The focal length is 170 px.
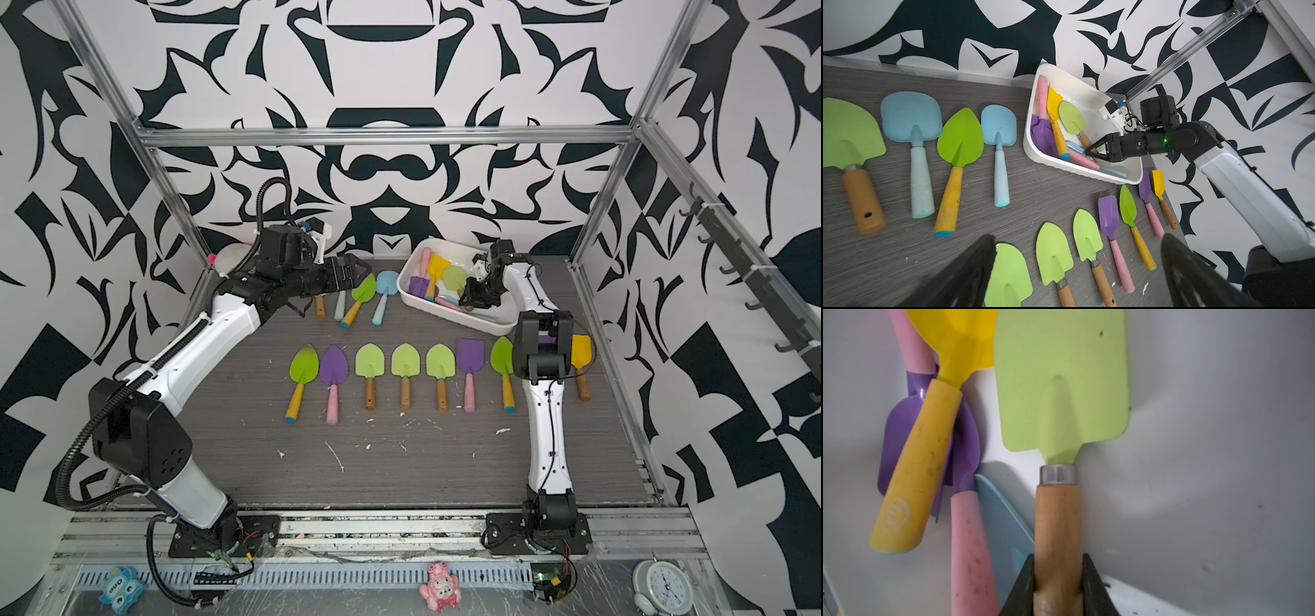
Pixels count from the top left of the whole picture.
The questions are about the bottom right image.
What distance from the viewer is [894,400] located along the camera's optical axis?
13.5 cm

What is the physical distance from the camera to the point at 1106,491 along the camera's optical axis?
0.090 metres

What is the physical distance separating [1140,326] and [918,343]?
130 mm

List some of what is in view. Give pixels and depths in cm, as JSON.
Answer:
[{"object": "yellow shovel", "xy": [951, 349], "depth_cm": 10.5}, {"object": "blue blade", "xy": [1003, 521], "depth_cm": 12.0}, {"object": "pink handle", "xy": [972, 548], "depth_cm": 10.5}]

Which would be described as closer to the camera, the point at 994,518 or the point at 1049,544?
the point at 1049,544

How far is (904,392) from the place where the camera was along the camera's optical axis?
13.6 centimetres

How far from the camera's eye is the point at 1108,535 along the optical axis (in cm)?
9.3

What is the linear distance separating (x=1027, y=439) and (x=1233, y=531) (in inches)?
3.71

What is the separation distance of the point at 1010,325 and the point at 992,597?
0.137m

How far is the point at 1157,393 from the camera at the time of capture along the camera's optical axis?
73 mm

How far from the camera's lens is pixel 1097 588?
68mm

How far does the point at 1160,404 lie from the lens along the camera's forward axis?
0.238ft

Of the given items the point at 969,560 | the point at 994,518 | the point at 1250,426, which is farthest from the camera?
the point at 994,518

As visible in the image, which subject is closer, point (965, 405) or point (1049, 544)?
point (1049, 544)

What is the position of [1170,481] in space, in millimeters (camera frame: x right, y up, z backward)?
(48, -7, -76)

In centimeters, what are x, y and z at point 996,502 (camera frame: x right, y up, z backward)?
(-4.5, -2.5, -12.0)

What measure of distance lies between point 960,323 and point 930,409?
0.169ft

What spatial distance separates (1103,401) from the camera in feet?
0.228
